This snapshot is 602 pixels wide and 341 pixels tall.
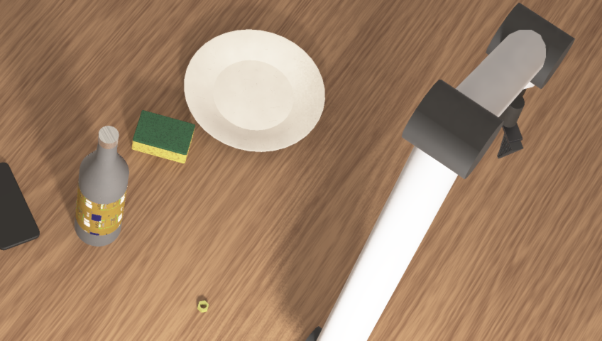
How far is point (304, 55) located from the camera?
294.3cm

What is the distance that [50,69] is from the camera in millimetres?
2873

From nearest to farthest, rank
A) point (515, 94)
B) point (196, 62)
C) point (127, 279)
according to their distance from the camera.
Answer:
1. point (515, 94)
2. point (127, 279)
3. point (196, 62)

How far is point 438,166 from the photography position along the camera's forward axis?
2095 millimetres

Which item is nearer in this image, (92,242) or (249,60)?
(92,242)

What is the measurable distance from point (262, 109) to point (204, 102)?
0.101 metres

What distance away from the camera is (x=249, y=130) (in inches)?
113.11

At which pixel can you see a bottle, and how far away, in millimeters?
(101, 191), 2566 millimeters

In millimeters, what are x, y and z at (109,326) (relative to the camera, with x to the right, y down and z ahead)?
(-303, 247, 2668)

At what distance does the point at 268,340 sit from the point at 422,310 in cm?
26.4

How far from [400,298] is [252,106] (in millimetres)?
424

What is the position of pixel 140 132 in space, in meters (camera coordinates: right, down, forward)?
(-0.267, -0.063, 2.802)

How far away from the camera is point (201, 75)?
2900 millimetres

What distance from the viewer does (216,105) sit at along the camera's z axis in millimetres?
2887

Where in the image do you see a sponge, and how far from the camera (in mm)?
(163, 136), 2806 mm

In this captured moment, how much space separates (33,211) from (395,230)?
76.8cm

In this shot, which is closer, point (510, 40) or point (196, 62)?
point (510, 40)

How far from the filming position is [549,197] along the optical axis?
114.52 inches

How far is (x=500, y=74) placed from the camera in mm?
2194
